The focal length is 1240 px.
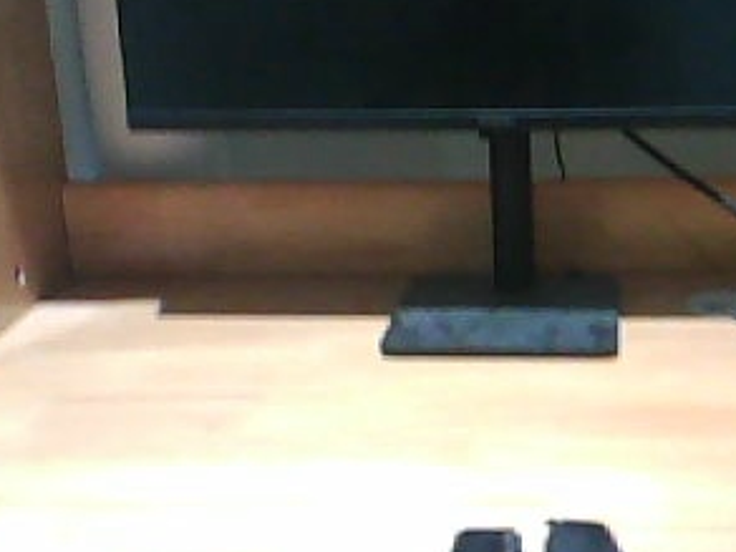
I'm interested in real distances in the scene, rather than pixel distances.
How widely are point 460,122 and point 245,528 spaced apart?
0.347 m

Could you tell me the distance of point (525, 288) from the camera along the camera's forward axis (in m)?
0.979

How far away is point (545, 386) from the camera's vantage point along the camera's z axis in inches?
31.76

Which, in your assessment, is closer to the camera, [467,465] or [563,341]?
[467,465]

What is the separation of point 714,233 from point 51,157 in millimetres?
548

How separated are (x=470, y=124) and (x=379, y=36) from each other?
86 mm

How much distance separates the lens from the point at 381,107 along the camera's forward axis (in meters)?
0.877

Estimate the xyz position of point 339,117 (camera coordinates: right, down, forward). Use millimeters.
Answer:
(-19, -111, 884)

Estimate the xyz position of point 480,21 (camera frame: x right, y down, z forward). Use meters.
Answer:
(0.077, -0.173, 0.849)

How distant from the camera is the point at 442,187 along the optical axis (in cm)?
103.5

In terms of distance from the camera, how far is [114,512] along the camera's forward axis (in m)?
0.679

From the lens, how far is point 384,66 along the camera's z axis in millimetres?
869

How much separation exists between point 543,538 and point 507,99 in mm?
361

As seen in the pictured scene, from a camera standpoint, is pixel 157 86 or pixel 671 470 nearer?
pixel 671 470

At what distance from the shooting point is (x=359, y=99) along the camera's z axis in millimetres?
878

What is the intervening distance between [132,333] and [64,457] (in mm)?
219

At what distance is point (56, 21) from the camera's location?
108.1cm

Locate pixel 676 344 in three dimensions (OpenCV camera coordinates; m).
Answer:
(0.219, 0.049, 0.867)

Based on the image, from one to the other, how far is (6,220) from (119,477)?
1.103 ft

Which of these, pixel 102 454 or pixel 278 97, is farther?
pixel 278 97

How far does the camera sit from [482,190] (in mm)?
1028
